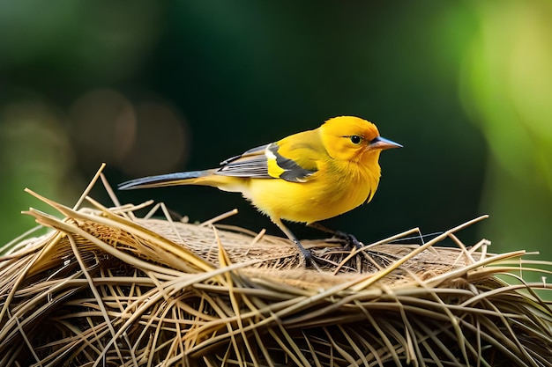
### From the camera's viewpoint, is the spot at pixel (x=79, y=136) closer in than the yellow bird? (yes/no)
No

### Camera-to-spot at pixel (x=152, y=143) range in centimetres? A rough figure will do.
Around 57cm

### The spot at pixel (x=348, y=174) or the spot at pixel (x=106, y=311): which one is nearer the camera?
The spot at pixel (x=106, y=311)

